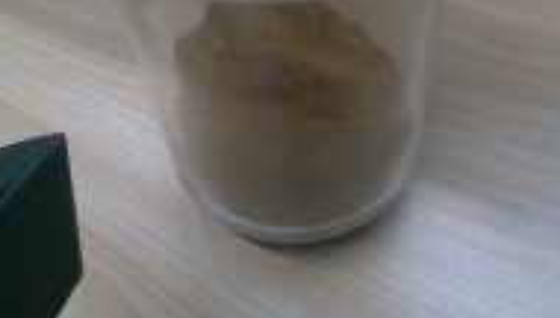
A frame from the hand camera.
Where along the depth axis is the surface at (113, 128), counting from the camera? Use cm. 12 cm
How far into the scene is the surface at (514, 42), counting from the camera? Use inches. 5 in
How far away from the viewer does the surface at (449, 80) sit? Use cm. 12 cm
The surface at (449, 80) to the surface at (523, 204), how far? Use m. 0.03 m
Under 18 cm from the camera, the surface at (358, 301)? yep
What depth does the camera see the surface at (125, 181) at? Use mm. 109 mm
